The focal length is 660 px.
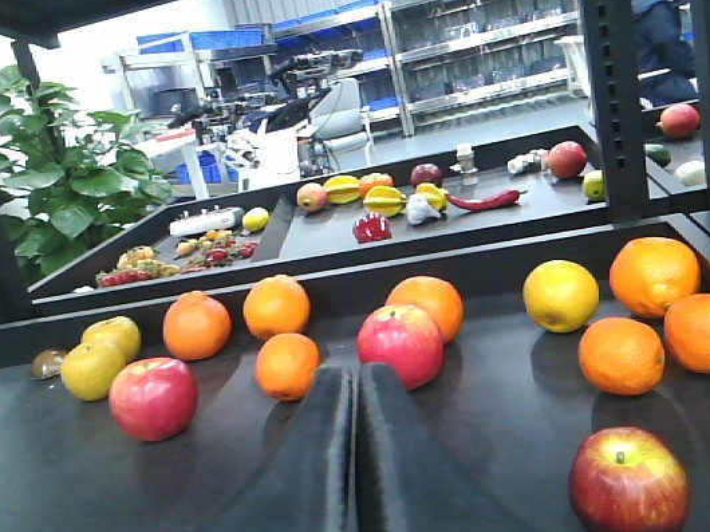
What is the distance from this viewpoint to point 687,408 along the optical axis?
23.10 inches

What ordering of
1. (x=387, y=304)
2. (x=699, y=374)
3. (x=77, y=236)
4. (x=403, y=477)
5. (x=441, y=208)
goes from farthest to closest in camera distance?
(x=77, y=236)
(x=441, y=208)
(x=387, y=304)
(x=699, y=374)
(x=403, y=477)

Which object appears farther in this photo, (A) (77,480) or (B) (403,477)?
(A) (77,480)

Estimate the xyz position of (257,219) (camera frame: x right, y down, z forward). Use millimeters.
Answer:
(-235, -113, 1598)

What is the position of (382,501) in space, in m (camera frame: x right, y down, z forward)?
(0.003, 0.028, 0.081)

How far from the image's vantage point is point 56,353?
3.370ft

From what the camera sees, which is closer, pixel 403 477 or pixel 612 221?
pixel 403 477

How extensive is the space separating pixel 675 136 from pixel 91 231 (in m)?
2.038

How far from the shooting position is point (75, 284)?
1.386m

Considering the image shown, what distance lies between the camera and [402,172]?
167.4cm

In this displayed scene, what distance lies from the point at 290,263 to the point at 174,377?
37.1 centimetres

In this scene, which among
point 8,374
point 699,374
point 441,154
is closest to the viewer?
point 699,374

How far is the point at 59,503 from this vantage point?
2.198 feet

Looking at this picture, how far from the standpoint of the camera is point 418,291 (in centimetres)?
78.9

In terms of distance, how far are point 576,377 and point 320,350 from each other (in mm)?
342

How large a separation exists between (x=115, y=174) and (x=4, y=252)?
1.446 meters

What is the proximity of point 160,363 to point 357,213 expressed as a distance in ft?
2.847

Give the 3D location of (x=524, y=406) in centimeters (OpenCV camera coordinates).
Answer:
(16.2, 13.5, 64.4)

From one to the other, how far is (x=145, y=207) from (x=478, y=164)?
1563 mm

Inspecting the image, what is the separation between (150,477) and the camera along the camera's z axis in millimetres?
676

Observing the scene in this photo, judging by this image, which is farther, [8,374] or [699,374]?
[8,374]

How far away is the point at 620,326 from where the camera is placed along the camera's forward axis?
61.2 centimetres

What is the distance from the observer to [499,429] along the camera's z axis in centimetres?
61.7
